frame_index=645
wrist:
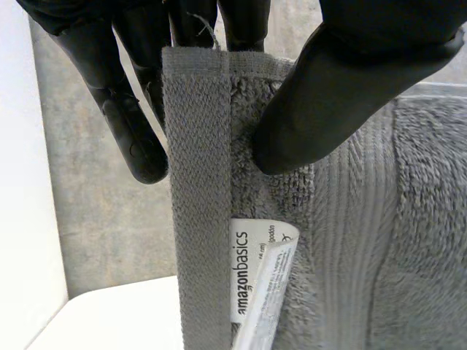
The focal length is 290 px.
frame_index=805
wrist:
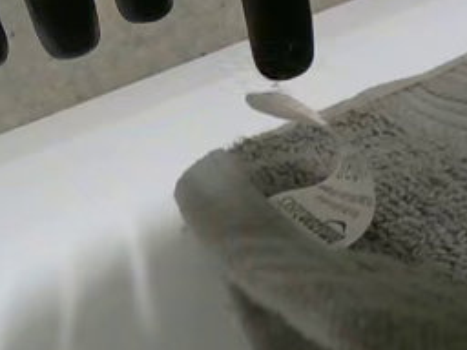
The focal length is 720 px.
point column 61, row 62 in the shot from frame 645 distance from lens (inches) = 24.8
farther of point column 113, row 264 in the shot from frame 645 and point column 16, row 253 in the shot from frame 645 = point column 113, row 264 in the shot from frame 645
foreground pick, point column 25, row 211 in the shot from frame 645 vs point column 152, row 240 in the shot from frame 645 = point column 25, row 211 in the shot from frame 645
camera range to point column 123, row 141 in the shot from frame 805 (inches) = 17.9
